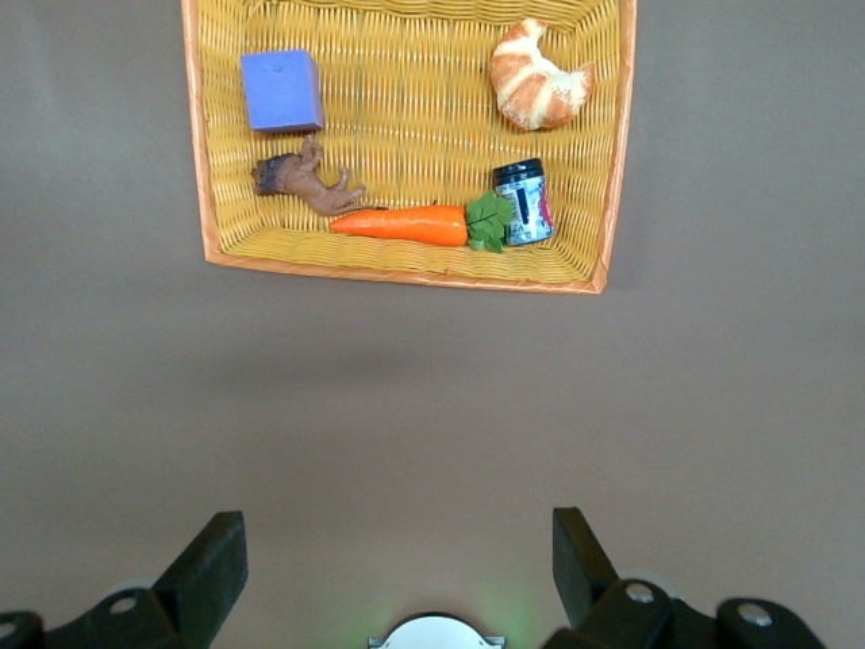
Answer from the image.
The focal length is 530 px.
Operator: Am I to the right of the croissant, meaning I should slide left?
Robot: No
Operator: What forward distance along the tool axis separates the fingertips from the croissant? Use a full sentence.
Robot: Projected onto the approach axis, the distance from the fingertips to the croissant comes to 340 millimetres.
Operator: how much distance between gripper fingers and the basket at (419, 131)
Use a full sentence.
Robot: Measured at the fingertips, my distance to the basket is 449 millimetres.
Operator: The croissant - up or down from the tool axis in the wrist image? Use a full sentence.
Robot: To line up on the croissant, the camera view shows the gripper should go up.
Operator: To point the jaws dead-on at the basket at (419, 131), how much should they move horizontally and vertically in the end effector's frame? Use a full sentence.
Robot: Aligning the claw with the basket at (419, 131) in the tool frame takes 2 millimetres to the left and 214 millimetres up.
